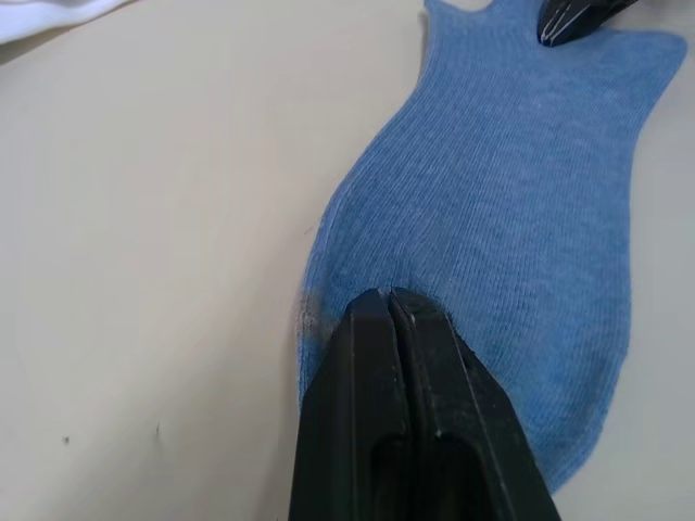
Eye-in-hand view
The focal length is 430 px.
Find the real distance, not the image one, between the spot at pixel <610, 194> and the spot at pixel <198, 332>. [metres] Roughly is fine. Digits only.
0.12
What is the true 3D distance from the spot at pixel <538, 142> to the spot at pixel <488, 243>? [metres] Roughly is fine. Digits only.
0.05
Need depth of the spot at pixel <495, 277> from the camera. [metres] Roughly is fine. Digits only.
0.10
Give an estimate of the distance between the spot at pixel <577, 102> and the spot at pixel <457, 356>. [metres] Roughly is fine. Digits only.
0.12
